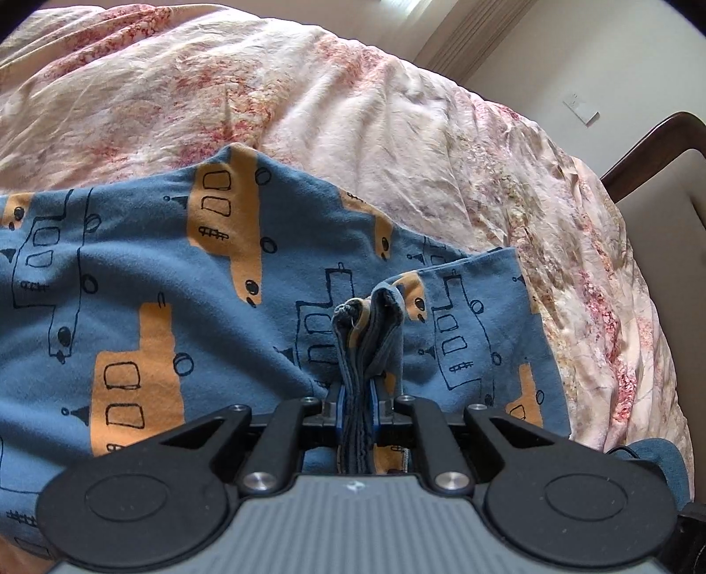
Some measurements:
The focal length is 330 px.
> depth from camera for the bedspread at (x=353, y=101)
The bedspread at (x=353, y=101) sits about 269 mm away.
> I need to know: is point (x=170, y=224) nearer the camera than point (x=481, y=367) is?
yes
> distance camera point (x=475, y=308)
Its depth is about 216 mm.
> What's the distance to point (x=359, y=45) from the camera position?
Looks like 331 mm.
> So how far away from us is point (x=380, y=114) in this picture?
Close to 279 mm.
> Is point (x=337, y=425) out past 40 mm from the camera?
yes
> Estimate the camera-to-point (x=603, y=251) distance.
That's 491 mm.
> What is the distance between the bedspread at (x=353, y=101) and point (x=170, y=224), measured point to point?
I'd say 219 mm.
